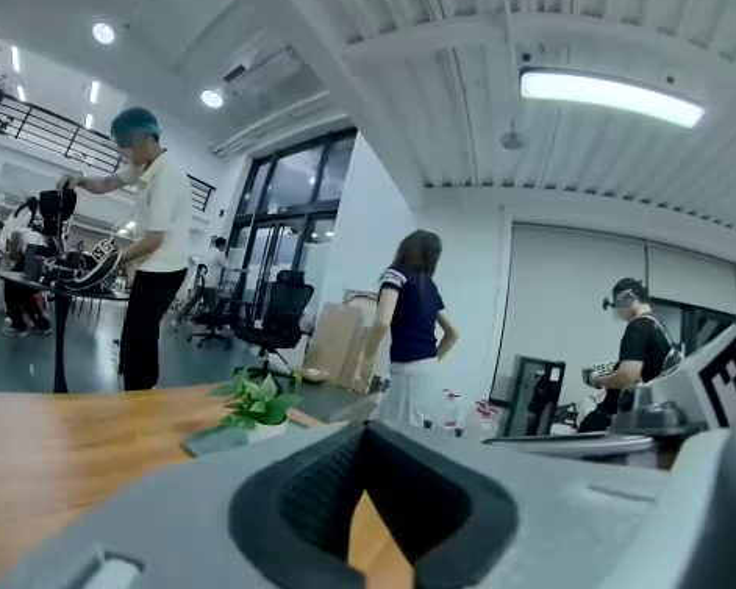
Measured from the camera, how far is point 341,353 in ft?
9.13

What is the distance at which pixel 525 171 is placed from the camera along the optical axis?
208.0 centimetres

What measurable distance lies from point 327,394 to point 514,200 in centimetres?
302.1

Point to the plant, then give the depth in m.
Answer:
(255,402), 0.483 m

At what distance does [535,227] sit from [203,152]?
748.6 centimetres

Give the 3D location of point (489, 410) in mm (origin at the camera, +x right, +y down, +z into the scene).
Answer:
(1107, 1034, 1847)

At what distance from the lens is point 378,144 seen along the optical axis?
1.91m

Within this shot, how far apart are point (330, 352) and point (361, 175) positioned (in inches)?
104.76

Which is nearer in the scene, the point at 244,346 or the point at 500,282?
the point at 500,282

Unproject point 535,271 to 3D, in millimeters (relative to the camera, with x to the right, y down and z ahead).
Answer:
(1915, -292, 2385)

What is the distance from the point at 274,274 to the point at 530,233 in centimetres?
424.3

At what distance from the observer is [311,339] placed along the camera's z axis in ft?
10.05

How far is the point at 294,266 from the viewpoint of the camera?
164.73 inches

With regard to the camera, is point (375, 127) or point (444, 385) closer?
point (375, 127)

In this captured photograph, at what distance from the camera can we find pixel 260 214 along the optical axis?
479.0 cm

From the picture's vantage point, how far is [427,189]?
2833mm

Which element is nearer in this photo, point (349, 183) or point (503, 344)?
point (503, 344)

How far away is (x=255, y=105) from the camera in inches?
168.07
